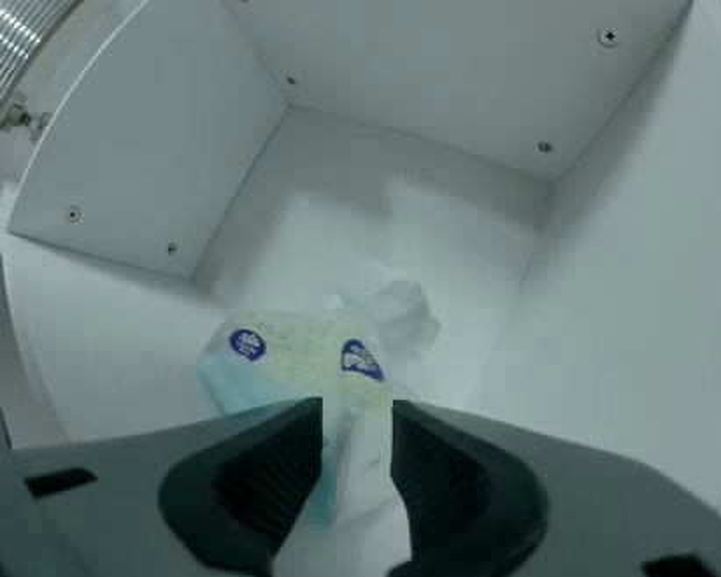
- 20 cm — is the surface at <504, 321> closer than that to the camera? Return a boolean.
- False
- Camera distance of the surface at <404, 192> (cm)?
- 29.7 cm.
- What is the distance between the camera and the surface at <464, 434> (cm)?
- 7.7 cm.
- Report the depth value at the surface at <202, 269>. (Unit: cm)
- 35.3 cm.
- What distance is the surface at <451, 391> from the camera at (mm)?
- 267 mm.
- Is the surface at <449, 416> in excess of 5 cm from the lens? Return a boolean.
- True
